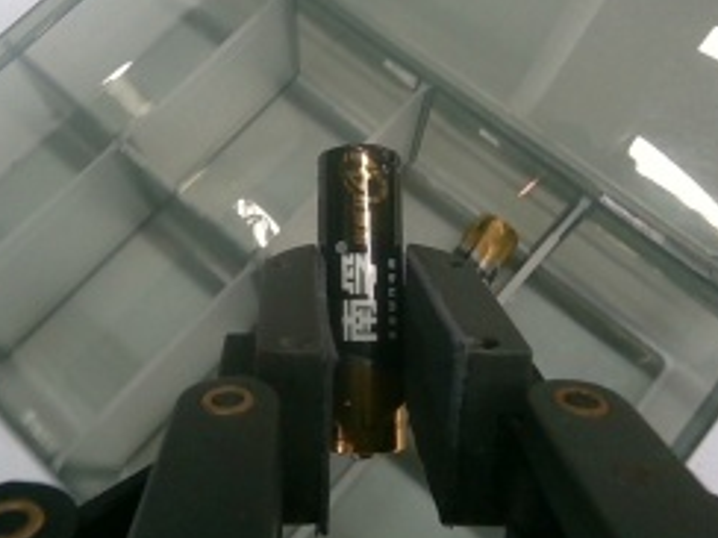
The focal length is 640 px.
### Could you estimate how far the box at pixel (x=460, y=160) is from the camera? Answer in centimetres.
18.9 centimetres

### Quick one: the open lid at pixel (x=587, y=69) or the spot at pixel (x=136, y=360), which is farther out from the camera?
The open lid at pixel (x=587, y=69)

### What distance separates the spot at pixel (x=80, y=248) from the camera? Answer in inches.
6.8 inches

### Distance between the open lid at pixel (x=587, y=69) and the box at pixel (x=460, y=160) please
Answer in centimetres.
5.8 centimetres

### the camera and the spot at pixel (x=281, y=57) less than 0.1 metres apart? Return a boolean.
False

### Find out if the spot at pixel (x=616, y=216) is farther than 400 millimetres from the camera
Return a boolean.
False

